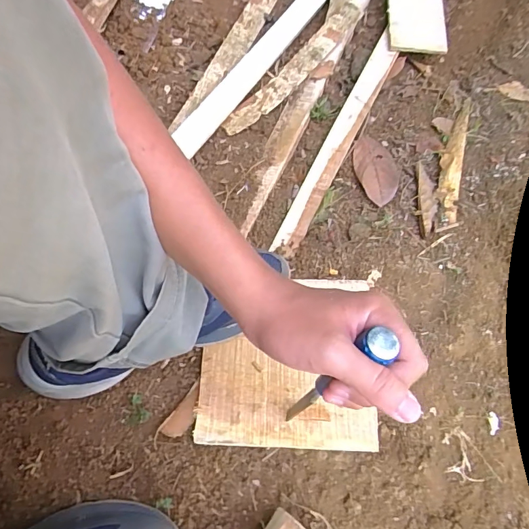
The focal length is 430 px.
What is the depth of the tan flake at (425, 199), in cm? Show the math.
Opposite edges: (420, 161), (425, 237)
Real size ≈ 10.6 cm
Apparent size = sqrt((425 - 420)^2 + (237 - 161)^2) = 76 px
Depth = focal length * real size / apparent size = 430 * 10.6 / 76 = 60.0 cm
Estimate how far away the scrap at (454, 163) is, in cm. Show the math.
Opposite edges: (465, 100), (447, 228)
Real size ≈ 19.1 cm
Apparent size = sqrt((465 - 447)^2 + (228 - 100)^2) = 129 px
Depth = focal length * real size / apparent size = 430 * 19.1 / 129 = 63.7 cm
